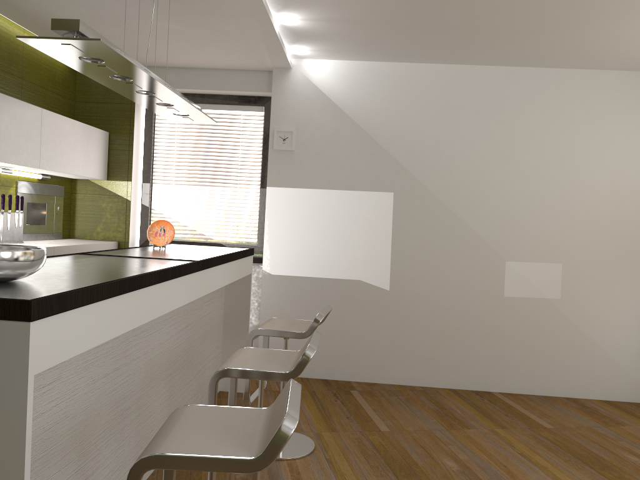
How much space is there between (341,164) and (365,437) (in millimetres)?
2264

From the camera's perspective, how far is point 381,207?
4748mm

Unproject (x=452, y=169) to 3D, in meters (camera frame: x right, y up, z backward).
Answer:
(1.12, 0.60, -4.70)

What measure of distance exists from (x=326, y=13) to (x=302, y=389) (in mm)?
2848

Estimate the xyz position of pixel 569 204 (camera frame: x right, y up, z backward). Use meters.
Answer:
(2.09, 0.30, -4.64)

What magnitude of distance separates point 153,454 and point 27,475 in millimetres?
314

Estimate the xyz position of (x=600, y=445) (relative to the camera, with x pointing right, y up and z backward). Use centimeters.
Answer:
(185, -135, -365)

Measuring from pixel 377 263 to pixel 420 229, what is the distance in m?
0.47

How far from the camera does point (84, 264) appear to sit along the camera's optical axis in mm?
2395

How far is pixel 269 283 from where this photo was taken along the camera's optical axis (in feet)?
15.9

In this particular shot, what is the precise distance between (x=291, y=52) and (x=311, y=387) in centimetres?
277

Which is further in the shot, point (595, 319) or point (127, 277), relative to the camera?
point (595, 319)

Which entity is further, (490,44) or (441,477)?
(490,44)

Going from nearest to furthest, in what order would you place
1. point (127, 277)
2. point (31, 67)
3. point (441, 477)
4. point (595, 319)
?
point (127, 277) < point (441, 477) < point (31, 67) < point (595, 319)

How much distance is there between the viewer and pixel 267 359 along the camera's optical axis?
2487mm

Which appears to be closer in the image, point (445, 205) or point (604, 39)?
point (604, 39)

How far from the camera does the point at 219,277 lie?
3289 millimetres

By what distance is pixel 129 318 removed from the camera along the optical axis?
78.4 inches

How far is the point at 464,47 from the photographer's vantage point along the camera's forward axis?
4.21 meters

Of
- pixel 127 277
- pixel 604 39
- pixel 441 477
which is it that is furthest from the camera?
pixel 604 39

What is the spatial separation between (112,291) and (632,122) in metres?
4.43

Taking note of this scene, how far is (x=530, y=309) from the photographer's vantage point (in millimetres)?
4685

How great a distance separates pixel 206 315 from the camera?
382cm
